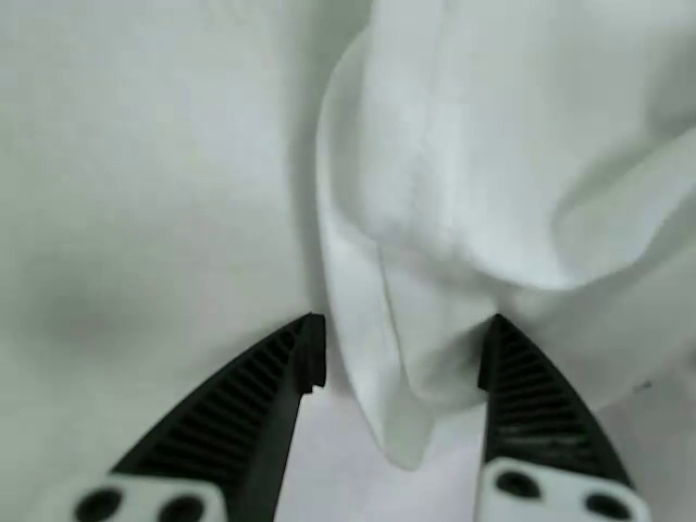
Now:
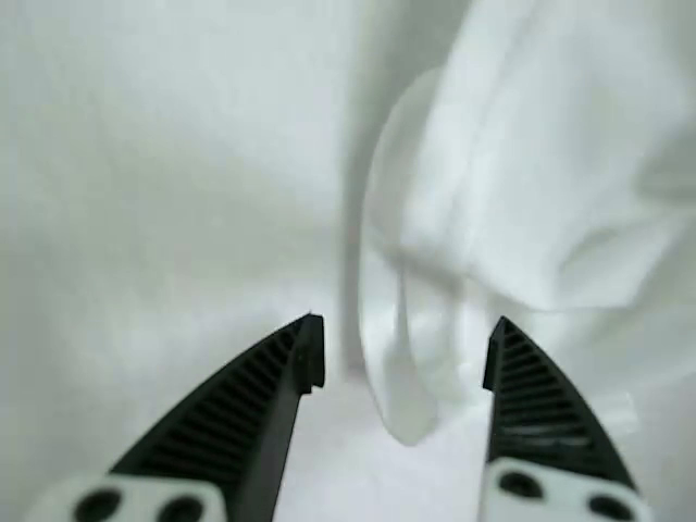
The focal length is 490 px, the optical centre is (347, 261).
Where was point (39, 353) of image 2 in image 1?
out of view
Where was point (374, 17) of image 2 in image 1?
out of view
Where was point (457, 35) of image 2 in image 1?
out of view
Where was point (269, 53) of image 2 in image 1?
out of view
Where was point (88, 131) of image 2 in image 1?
out of view
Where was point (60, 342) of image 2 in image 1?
out of view
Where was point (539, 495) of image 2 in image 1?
on the gripper
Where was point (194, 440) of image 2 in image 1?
on the gripper
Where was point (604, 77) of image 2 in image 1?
out of view
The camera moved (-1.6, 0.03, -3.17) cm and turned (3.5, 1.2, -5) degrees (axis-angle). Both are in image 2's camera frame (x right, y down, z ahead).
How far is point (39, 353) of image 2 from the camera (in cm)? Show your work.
Same point in image 1: out of view, so can't triangulate
Depth ≈ 15.4 cm
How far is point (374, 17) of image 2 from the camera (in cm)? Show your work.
Same point in image 1: out of view, so can't triangulate
Depth ≈ 12.0 cm
